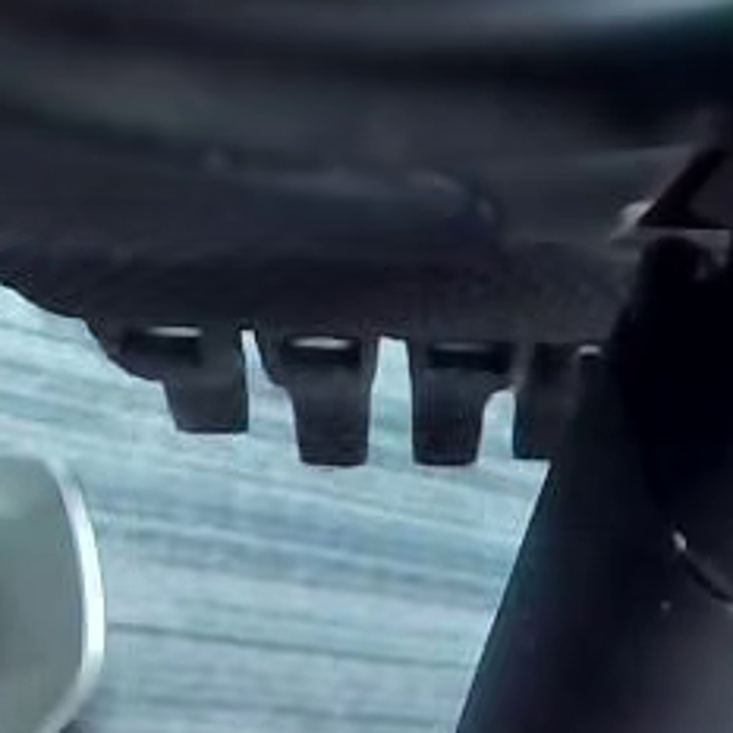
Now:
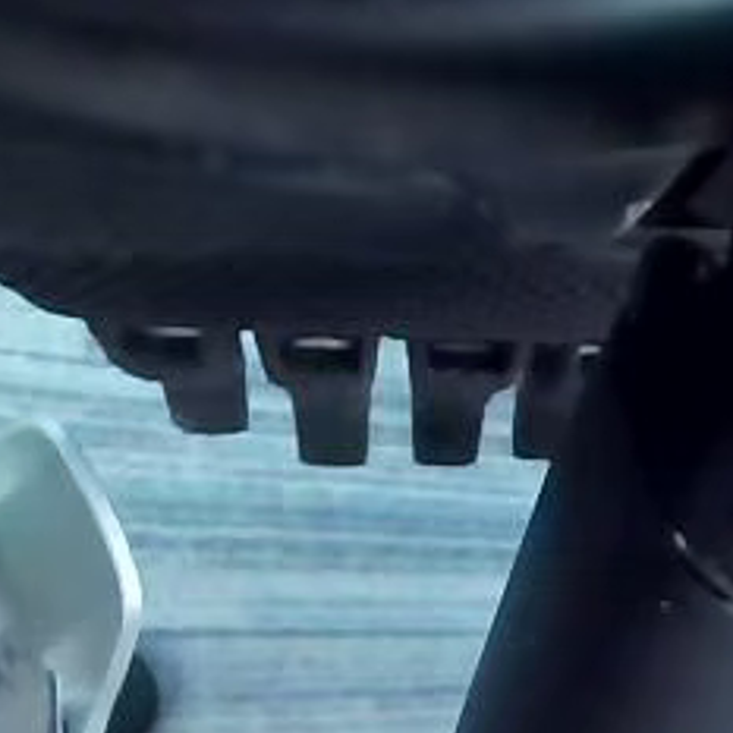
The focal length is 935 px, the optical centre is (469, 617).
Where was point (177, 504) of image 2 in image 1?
[118, 492]
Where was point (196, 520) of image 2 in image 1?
[137, 511]
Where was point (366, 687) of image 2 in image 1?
[298, 706]
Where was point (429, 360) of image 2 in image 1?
on the gripper
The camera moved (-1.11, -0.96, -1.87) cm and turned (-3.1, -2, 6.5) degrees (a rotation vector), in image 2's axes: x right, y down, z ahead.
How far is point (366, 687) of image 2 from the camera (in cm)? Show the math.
Match in image 1: (298, 706)
Lens distortion: small
Corrected for the turn = (298, 706) rotated by (3.1, 2, -6.5) degrees = (340, 672)
Parallax in x = 340 - 366 = -26 px
Pixels from centre = 340 - 469 = -129 px
Depth = (focal length * move right - pixels from centre * move ahead) / parallax = (935 * (-1.11) - (-129) * (-1.87)) / (-26) = (-1037.85 - 241.23) / (-26) = -1279.08 / (-26) = 49.2 cm
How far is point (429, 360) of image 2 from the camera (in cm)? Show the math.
Match in image 1: it moves with the camera, so can't triangulate
Estimated depth ~ 11.5 cm
